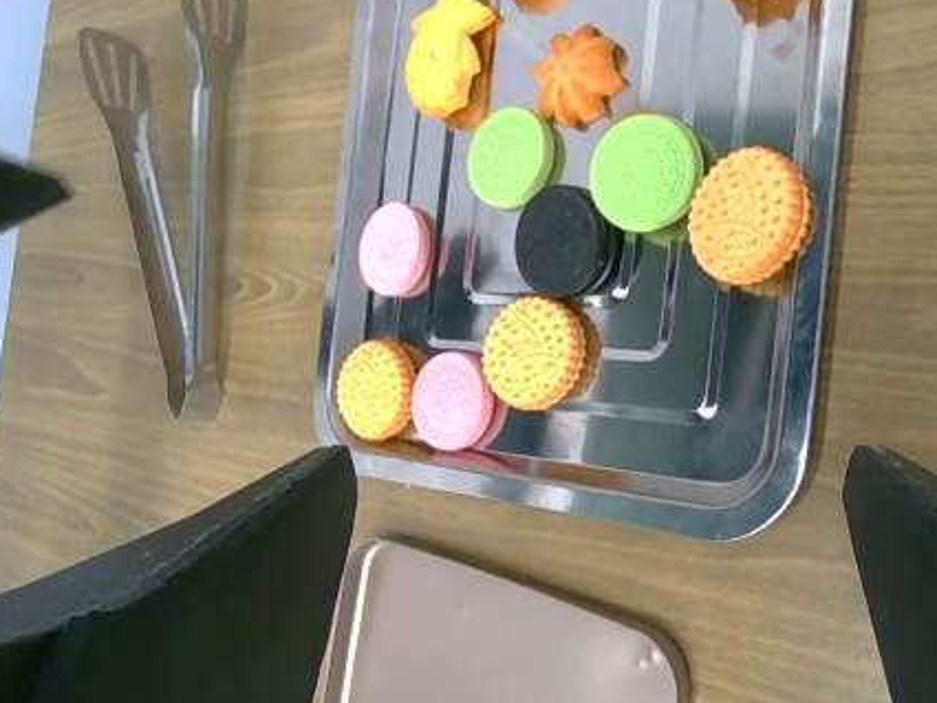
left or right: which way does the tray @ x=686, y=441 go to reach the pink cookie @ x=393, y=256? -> left
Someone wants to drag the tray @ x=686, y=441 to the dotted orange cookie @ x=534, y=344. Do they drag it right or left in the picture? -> left
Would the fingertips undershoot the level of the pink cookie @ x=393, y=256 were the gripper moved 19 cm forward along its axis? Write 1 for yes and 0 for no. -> 1
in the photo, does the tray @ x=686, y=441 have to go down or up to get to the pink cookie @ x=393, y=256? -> up
